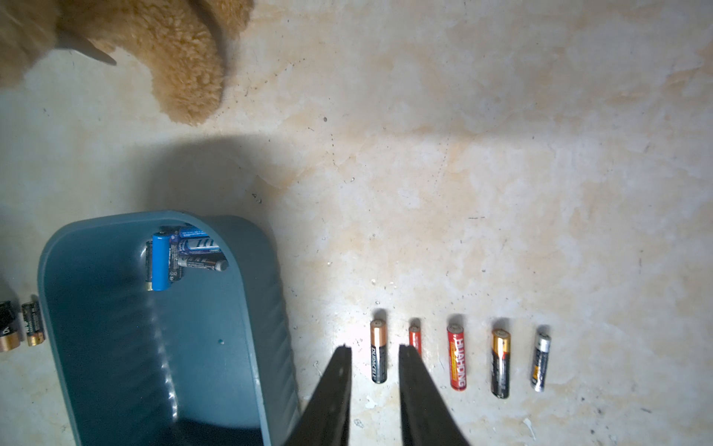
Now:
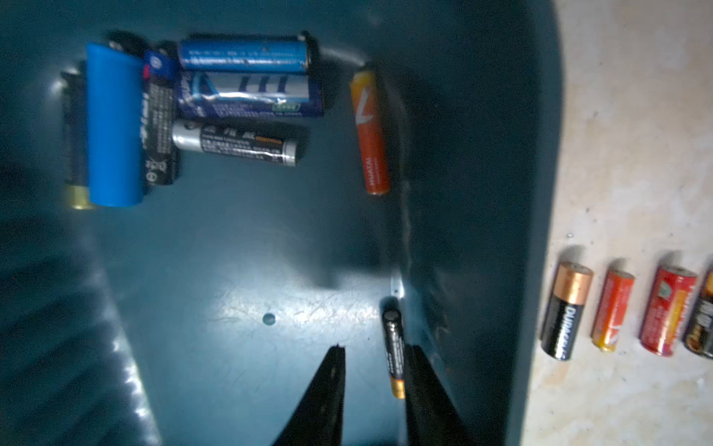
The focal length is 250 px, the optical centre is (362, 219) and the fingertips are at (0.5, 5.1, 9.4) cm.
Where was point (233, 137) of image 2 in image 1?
[198, 262]
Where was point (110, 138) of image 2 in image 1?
[158, 265]
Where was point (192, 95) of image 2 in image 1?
[182, 249]
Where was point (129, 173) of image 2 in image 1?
[164, 277]
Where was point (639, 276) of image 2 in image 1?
[437, 330]
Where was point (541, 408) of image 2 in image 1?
[392, 422]
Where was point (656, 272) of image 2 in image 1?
[450, 329]
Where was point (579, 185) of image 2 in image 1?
[375, 273]
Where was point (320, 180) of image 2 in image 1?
[233, 277]
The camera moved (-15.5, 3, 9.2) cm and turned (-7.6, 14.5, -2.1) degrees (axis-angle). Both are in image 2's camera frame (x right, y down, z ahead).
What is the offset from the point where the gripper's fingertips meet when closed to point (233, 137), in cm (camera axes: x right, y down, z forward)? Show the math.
Match in image 1: (198, 262)
Lens distortion: small
With the camera's turn undone = (198, 262) rotated by (7.6, -14.5, 2.1) degrees = (89, 226)
Shift in x = 89 - 233 = -144 px
Pixels from centre = 89 - 362 = -273 px
Depth = (focal length * move right - pixels from centre * move ahead) / shift = (250 * (-15.5) - (-273) * 9.2) / (-144) = (-3875 - (-2511.6)) / (-144) = -1363.4 / (-144) = 9.5 cm
Right of the camera: about -4.9 cm
Down from the camera: about -2.9 cm
Offset = (right, down, depth) - fingertips = (-4.9, -2.9, 9.5) - (0.5, 5.1, 9.4) = (-5.4, -8.0, 0.1) cm
Between the fingers? no
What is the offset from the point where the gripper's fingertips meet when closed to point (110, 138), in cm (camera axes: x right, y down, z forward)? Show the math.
Match in image 1: (158, 265)
Lens distortion: small, but non-square pixels can throw off triangulation
Depth: about 8.5 cm
Right of the camera: about -8.6 cm
Down from the camera: about -2.6 cm
Offset = (right, down, depth) - fingertips = (-8.6, -2.6, 8.5) - (0.5, 5.1, 9.4) = (-9.1, -7.7, -0.9) cm
Between the fingers? no
